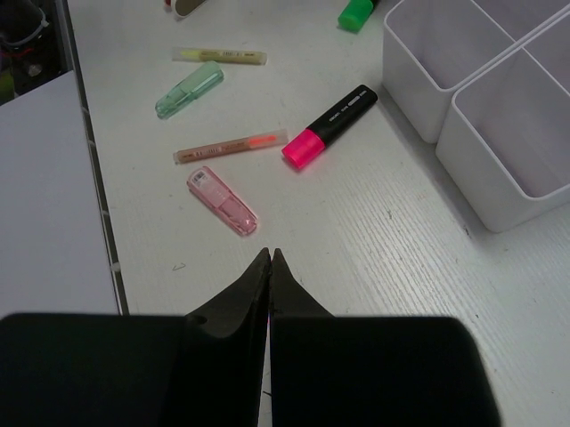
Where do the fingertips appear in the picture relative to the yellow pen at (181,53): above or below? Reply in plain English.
In the picture, the fingertips are below the yellow pen at (181,53).
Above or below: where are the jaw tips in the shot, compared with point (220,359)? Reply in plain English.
In the shot, the jaw tips are above point (220,359).
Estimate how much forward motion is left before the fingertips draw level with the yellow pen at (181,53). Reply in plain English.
Along where the gripper points, the separation between its tips and the yellow pen at (181,53) is 33.0 cm.
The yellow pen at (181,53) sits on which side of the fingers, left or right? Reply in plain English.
In the photo, the yellow pen at (181,53) is found to the left of the gripper.
